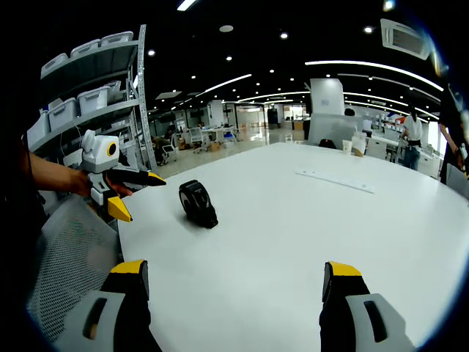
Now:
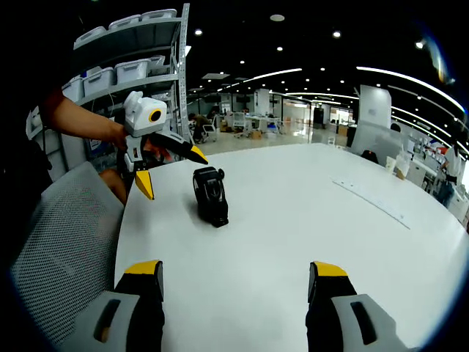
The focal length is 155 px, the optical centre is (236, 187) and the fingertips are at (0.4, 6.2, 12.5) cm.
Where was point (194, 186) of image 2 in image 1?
[181, 199]
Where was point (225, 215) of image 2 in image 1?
[214, 217]
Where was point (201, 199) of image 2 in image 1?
[190, 208]
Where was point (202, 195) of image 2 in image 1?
[192, 204]
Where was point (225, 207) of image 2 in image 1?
[213, 211]
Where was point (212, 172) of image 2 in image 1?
[196, 184]
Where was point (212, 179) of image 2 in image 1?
[199, 189]
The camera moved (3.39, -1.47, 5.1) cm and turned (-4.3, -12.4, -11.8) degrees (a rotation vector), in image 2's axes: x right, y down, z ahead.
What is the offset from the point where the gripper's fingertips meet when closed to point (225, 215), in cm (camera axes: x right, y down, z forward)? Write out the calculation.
Match in image 1: (214, 217)
Lens distortion: small
Without the rotation = (214, 217) rotated by (4.3, 12.4, 11.8) degrees = (243, 203)
Disparity in x = 243 - 225 = 18 px
Pixels from centre = 243 - 236 = 7 px
Depth = (focal length * move right - pixels from centre * move ahead) / disparity = (155 * 3.39 - 7 * 5.1) / 18 = (525.45 - 35.7) / 18 = 489.75 / 18 = 27.2 cm
Right of the camera = (x - centre x) * depth / focal length = (225 - 236) * 27.2 / 155 = -1.9 cm
Down from the camera = (y - centre y) * depth / focal length = (215 - 187) * 27.2 / 155 = 4.9 cm
From the fingertips = (right, down, depth) - fingertips = (-1.9, 4.9, 27.2) - (0.4, 6.2, 12.5) = (-2.3, -1.3, 14.7) cm
Between the fingers? no
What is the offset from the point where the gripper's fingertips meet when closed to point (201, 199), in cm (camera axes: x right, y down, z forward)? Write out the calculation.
Match in image 1: (190, 208)
Lens distortion: too large to triangulate
Depth by eye: about 28.0 cm
Right of the camera: about -6.5 cm
Down from the camera: about 2.3 cm
From the fingertips = (right, down, depth) - fingertips = (-6.5, 2.3, 28.0) - (0.4, 6.2, 12.5) = (-6.9, -3.9, 15.5) cm
Between the fingers? no
